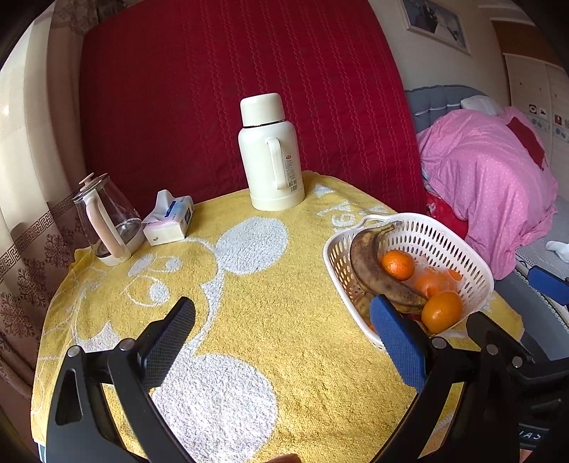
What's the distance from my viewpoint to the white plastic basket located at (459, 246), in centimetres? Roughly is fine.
19 cm
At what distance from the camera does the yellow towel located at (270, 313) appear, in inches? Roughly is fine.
10 in
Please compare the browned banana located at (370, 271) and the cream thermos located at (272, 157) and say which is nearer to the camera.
The browned banana
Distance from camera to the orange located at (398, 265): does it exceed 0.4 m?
No
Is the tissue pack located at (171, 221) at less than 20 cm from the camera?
No
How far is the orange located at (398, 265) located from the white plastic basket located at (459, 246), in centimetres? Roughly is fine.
9 cm
